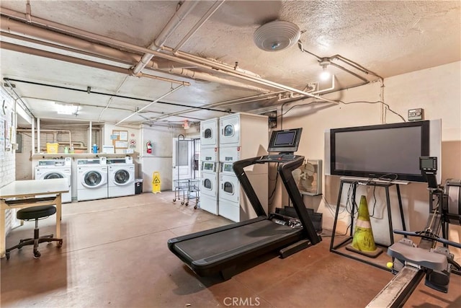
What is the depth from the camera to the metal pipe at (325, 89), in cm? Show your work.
Edges: (310, 93), (334, 75)
True size across the line of sight ≈ 44.8 cm
Size in the image = √((334 − 310)² + (93 − 75)²) = 30 px
Focal length ≈ 220 px
Distance from the camera = focal length × true size / size in the image = 220 × 44.8 / 30 = 328.5 cm
